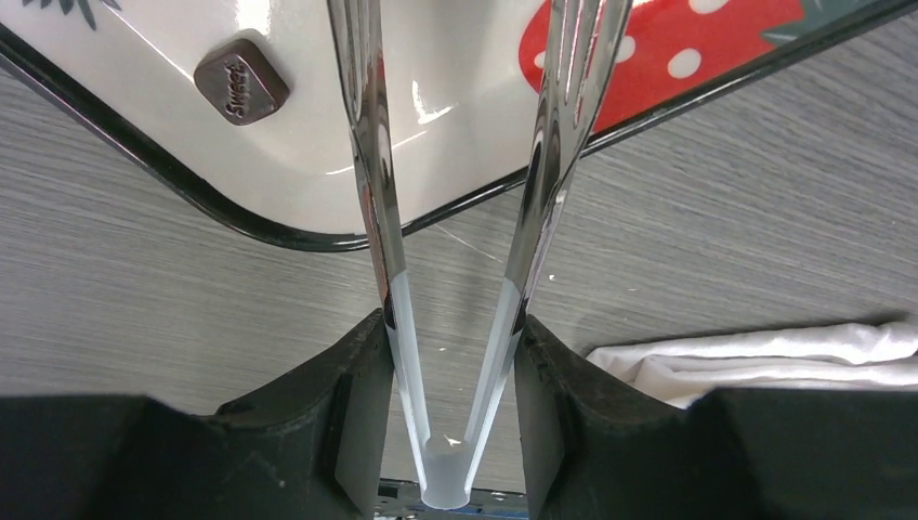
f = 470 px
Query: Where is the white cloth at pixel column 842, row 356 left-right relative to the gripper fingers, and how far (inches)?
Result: right 7.3 inches
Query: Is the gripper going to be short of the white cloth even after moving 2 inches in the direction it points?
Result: nope
